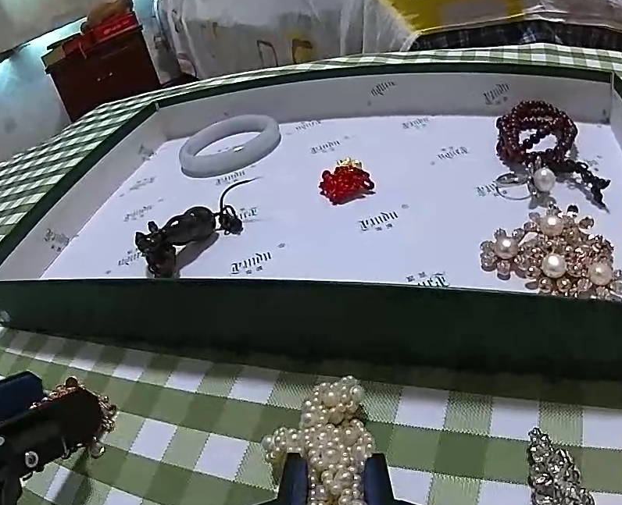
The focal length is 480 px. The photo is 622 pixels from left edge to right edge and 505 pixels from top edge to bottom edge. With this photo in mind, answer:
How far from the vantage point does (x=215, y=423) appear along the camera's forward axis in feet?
0.497

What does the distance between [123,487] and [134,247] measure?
0.470 feet

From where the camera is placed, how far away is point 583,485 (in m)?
0.104

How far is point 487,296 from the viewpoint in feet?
0.400

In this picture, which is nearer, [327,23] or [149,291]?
[149,291]

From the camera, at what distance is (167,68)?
2.345 meters

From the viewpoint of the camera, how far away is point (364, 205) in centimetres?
23.0

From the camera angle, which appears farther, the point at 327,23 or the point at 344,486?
the point at 327,23

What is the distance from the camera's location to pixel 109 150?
1.044 feet

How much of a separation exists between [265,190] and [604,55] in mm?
408

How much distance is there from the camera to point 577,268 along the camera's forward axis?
16.0 centimetres

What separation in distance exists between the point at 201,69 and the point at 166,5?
0.584 meters

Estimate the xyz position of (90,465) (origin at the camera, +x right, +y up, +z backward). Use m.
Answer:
(-0.081, -0.072, -0.148)

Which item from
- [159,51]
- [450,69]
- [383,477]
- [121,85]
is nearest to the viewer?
[383,477]

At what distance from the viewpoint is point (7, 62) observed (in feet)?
6.483

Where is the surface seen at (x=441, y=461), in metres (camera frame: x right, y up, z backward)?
(0.037, -0.058, -0.123)

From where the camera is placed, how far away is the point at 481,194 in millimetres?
219

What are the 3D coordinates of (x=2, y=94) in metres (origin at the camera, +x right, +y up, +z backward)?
(-1.583, 0.909, -2.044)

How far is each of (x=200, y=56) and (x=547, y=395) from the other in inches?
64.79

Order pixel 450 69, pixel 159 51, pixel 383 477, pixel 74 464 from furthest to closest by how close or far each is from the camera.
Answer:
pixel 159 51 > pixel 450 69 > pixel 74 464 > pixel 383 477

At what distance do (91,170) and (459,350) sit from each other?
0.266 m

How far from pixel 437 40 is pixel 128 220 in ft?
1.502

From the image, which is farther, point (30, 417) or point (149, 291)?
point (149, 291)
